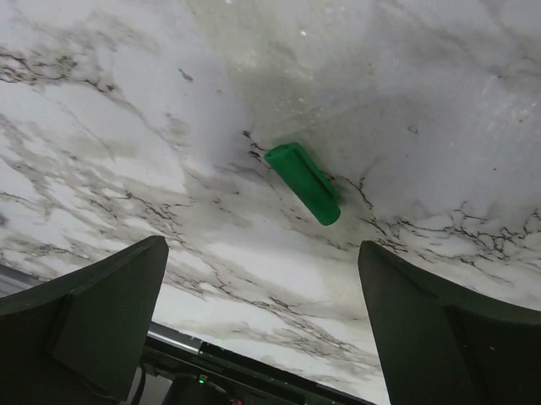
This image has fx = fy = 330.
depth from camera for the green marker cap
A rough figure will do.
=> Approx. 5 in
